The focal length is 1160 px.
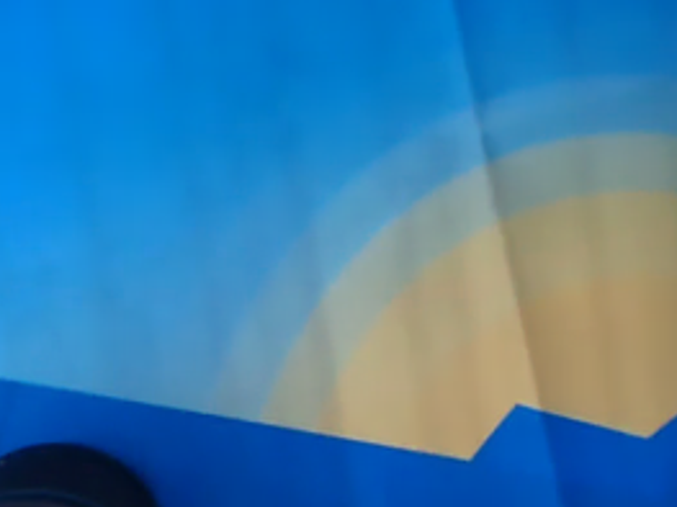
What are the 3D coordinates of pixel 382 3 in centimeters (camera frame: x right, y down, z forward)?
(1.7, -9.7, 45.9)

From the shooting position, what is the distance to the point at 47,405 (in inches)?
17.43

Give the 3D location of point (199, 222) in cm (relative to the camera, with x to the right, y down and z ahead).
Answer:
(-5.4, -1.2, 45.0)

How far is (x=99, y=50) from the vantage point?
44.3cm

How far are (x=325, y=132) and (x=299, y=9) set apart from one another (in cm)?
4.8

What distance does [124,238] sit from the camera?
1.463 ft

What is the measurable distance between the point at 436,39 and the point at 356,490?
181mm

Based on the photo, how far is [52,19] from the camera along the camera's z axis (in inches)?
17.34

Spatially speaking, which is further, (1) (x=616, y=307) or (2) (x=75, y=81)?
(1) (x=616, y=307)

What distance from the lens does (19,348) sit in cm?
44.1

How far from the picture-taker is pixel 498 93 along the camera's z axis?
0.467m

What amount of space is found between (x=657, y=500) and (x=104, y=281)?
244mm

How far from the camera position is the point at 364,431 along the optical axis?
46.1cm

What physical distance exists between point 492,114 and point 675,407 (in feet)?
0.473

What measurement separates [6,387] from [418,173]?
179mm

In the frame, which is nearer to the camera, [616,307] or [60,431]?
[60,431]

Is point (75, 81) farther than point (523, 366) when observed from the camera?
No

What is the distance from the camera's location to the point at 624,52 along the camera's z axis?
0.474 meters

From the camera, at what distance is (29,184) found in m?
0.440

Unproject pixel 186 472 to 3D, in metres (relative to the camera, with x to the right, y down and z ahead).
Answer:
(-0.059, 0.085, 0.451)

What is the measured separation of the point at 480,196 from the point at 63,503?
0.204m
